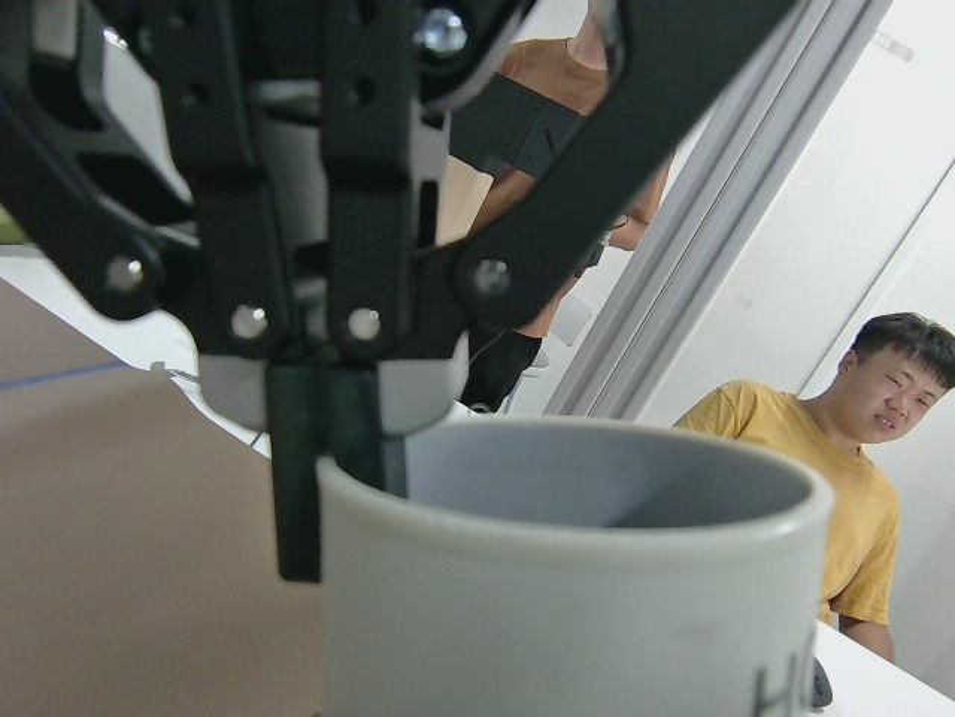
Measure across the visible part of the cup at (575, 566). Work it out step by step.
Actual span ≈ 7.4 cm
Endpoints: (323, 566), (821, 566)
Span in the image = 821 - 323 = 498 px
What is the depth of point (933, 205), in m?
2.106
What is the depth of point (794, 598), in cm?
9.6
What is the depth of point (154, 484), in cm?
51.7
